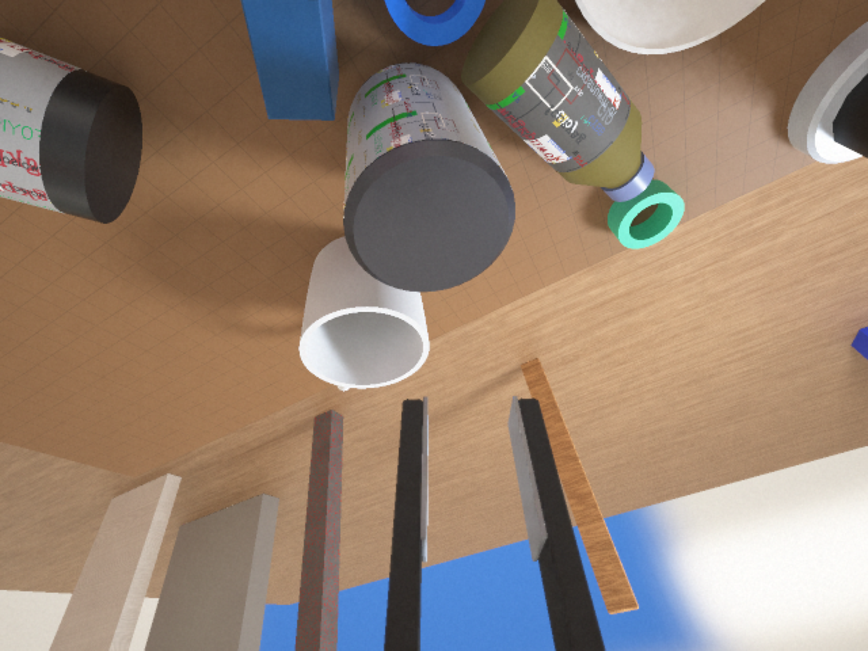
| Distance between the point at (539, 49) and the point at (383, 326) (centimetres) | 21.9 cm |
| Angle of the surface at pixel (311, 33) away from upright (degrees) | 90° |
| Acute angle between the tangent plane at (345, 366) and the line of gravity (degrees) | 0° |
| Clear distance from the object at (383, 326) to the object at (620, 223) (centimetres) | 15.8 cm |
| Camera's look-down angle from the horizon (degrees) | 42° |
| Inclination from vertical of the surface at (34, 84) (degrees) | 26° |
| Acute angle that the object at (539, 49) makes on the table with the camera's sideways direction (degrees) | 39° |
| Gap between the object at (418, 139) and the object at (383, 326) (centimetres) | 3.8 cm |
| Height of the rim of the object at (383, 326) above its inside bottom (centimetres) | 7.5 cm |
